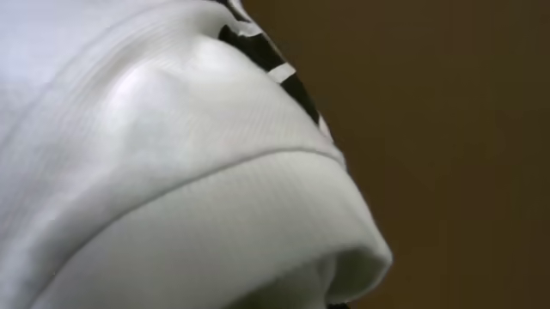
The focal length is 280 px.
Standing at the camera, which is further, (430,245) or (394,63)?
(430,245)

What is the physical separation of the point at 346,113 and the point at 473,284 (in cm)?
25.1

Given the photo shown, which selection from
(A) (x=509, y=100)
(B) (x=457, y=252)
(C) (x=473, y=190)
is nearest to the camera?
(A) (x=509, y=100)

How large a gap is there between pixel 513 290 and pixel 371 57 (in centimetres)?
29.8

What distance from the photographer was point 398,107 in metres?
0.285

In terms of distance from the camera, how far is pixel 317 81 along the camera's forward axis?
0.316 meters

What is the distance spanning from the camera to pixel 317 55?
0.304 m

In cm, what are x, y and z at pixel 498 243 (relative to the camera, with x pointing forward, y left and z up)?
(29.0, -23.4, -9.3)

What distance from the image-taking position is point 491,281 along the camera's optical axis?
31.1 centimetres

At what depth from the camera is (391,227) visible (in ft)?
1.140

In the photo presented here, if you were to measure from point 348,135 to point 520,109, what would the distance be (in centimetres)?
15.4

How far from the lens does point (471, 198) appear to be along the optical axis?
28.6cm

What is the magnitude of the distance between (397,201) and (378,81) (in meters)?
0.143

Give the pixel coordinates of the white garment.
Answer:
(172, 172)

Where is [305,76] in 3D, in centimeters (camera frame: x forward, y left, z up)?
(31.9, -3.4, 9.0)

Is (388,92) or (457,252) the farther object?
(457,252)

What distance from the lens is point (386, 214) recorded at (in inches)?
13.55

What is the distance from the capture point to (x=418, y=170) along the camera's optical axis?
0.989 feet
